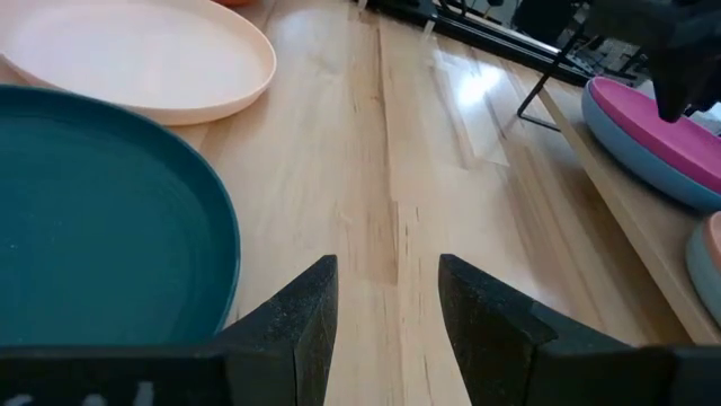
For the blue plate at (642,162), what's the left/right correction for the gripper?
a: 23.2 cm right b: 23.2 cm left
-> a
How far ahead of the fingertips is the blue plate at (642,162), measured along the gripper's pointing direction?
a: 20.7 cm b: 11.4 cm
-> a
